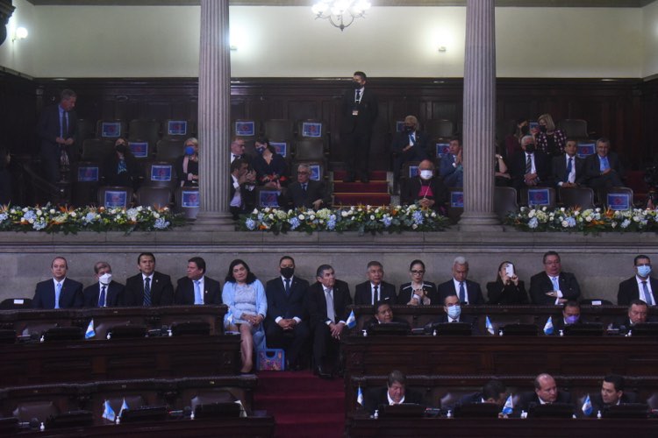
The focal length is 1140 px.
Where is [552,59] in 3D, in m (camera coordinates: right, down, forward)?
(4.34, -3.11, 22.16)

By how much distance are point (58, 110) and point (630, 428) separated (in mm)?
11879

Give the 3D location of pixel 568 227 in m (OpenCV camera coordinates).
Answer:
(3.27, 0.11, 15.58)

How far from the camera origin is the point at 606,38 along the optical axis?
2217 cm

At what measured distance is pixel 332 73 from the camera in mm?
22047

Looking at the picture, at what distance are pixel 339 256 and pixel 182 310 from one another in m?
2.97

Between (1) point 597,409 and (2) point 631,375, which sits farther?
(2) point 631,375

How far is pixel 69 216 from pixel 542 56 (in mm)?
10720

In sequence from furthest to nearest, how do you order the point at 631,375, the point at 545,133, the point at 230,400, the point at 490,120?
the point at 545,133, the point at 490,120, the point at 631,375, the point at 230,400

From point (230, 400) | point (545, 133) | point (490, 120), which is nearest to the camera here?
point (230, 400)

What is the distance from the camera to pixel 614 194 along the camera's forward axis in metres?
17.3

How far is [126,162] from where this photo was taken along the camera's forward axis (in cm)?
1836

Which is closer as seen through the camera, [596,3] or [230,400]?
[230,400]

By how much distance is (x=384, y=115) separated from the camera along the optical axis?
22031 mm

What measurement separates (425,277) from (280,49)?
26.4 feet

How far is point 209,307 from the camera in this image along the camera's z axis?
1322 centimetres

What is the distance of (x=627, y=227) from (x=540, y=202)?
6.19 ft

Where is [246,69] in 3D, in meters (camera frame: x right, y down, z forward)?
(-1.60, -2.89, 22.02)

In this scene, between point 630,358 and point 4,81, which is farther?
point 4,81

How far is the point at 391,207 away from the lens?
51.6 ft

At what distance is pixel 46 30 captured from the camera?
21.9 metres

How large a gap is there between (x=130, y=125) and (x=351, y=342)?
10079mm

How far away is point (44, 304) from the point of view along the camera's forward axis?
1402 cm
